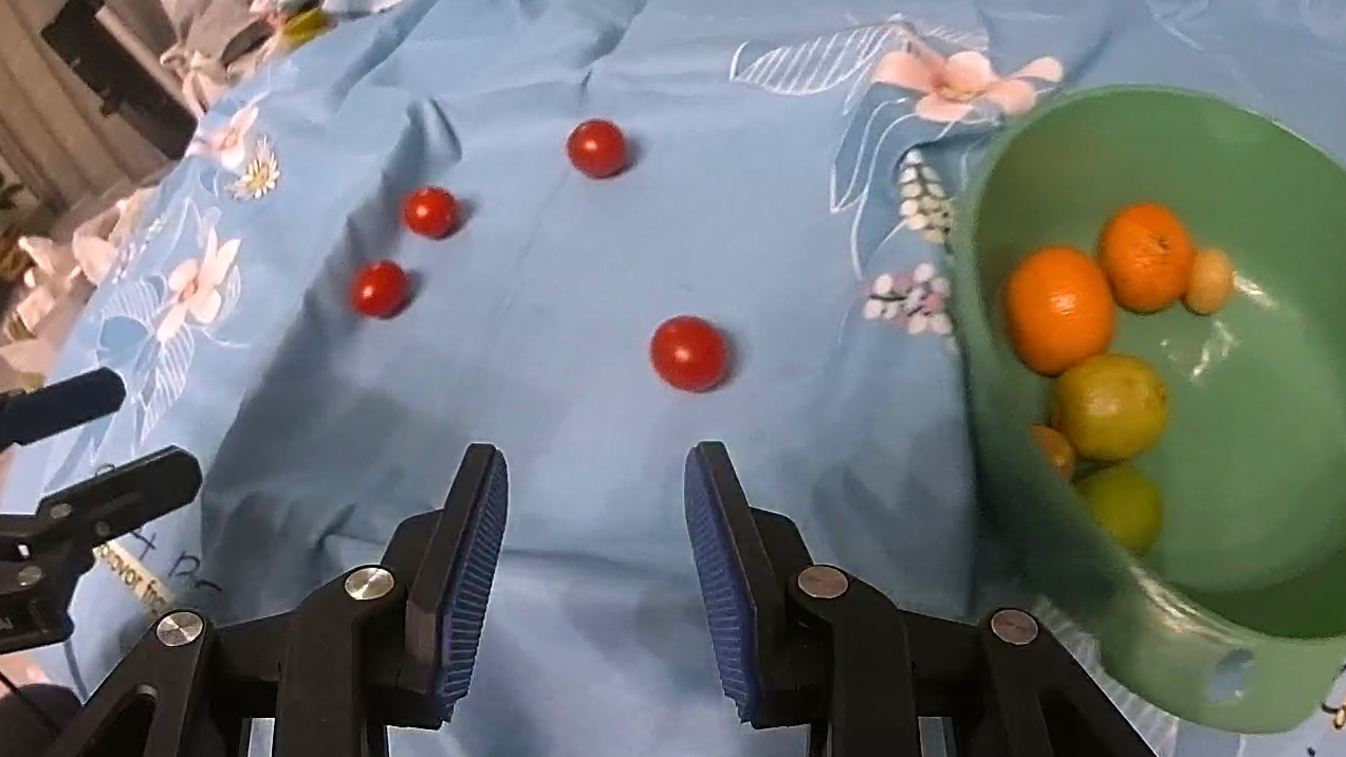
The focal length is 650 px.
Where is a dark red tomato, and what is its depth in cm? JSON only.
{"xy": [689, 352], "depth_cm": 22.8}
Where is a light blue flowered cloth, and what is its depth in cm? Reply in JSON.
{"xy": [807, 52], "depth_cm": 31.6}
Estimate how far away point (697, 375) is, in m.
0.227
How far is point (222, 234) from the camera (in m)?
0.409
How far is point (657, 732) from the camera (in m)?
0.154
